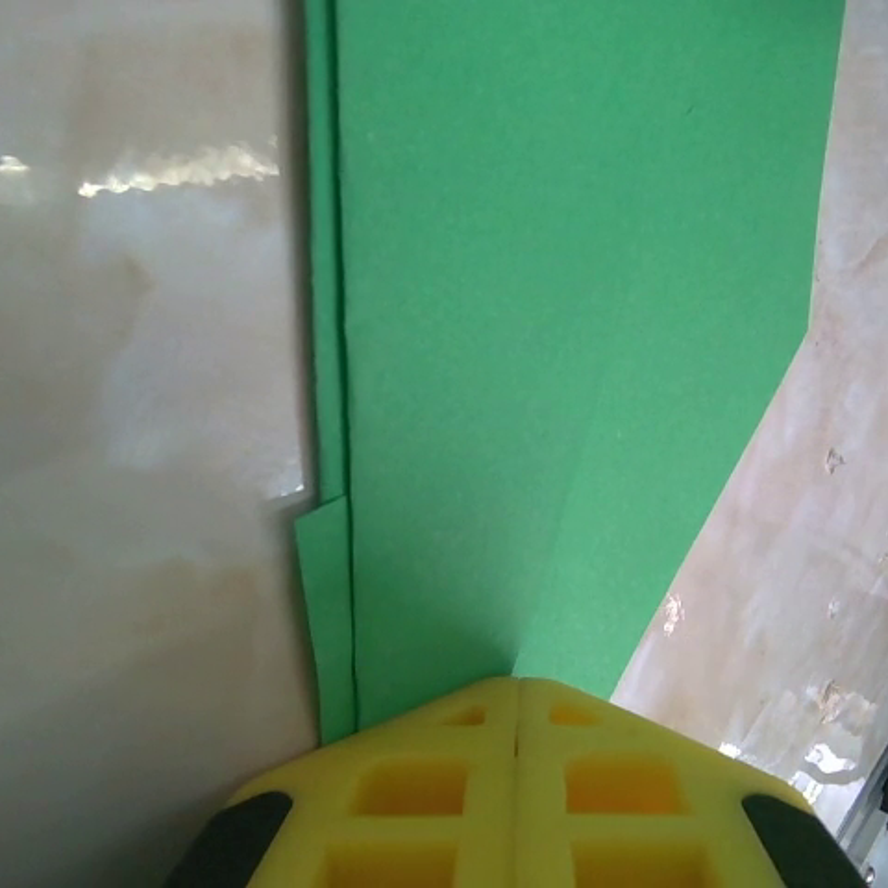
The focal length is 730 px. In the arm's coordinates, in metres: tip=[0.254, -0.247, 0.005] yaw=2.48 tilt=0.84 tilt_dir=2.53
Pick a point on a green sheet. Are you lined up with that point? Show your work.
Green sheet: at (559, 333)
Where the gripper would land if it went straight down: (515, 715)
Offset right in the image ~ 0.007 m
Offset up in the image ~ 0.050 m
Image right, in the arm's axes = (cos(yaw), sin(yaw)) = (cos(2.48), sin(2.48)) = (-0.789, 0.614)
Image up, in the arm's axes = (-sin(yaw), cos(yaw)) = (-0.614, -0.789)
Move = offset right * image right + offset up * image up = 0.007 * (-0.789, 0.614) + 0.050 * (-0.614, -0.789) = (-0.036, -0.035) m
New position = tip + move = (0.254, -0.247) + (-0.036, -0.035) = (0.218, -0.282) m
Distance to move = sqrt((-0.036)**2 + (-0.035)**2) = 0.050 m
Lined up (within 0.02 m)? 0.050 >= 0.02, so no
